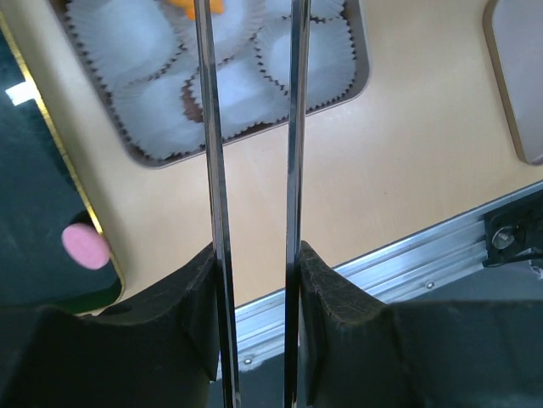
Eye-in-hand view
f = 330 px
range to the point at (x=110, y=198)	11 in
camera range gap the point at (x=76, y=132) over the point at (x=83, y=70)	2 in
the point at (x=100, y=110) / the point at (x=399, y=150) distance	11 in
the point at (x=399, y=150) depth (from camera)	13 in
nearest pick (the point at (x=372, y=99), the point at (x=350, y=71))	the point at (x=350, y=71)
